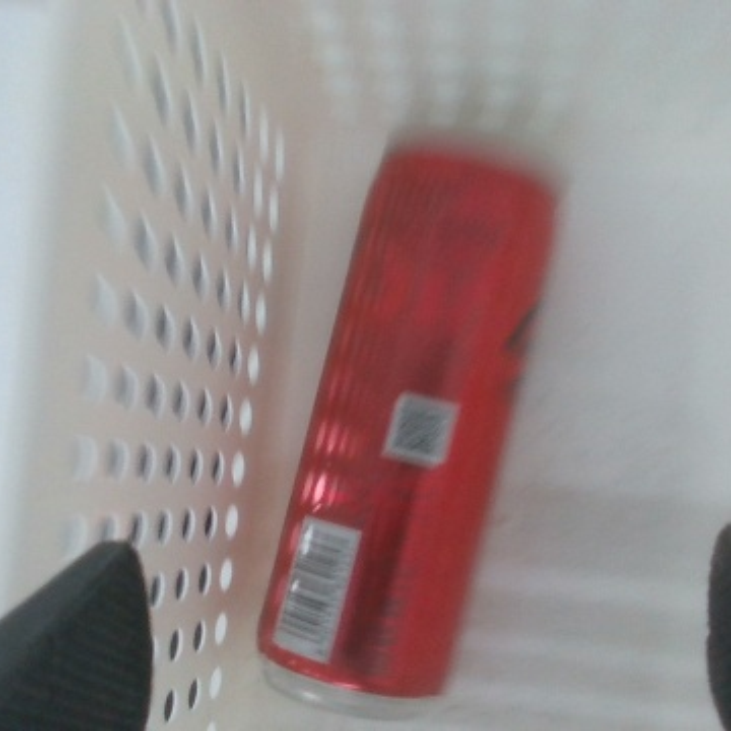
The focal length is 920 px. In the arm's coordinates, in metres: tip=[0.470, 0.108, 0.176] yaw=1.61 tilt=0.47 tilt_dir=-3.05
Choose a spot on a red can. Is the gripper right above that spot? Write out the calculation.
Red can: at (401, 459)
Where the gripper would land: (431, 537)
Offset right in the image ~ -0.007 m
Offset up in the image ~ 0.019 m
Image right, in the arm's axes = (cos(yaw), sin(yaw)) = (cos(1.61), sin(1.61)) = (-0.039, 0.999)
Image up, in the arm's axes = (-sin(yaw), cos(yaw)) = (-0.999, -0.039)
Move = offset right * image right + offset up * image up = -0.007 * (-0.039, 0.999) + 0.019 * (-0.999, -0.039) = (-0.019, -0.008) m
Target = tip + move = (0.470, 0.108) + (-0.019, -0.008) = (0.451, 0.100) m
Distance to move = sqrt((-0.019)**2 + (-0.008)**2) = 0.021 m
Lined up (within 0.02 m)? 0.021 >= 0.02, so no
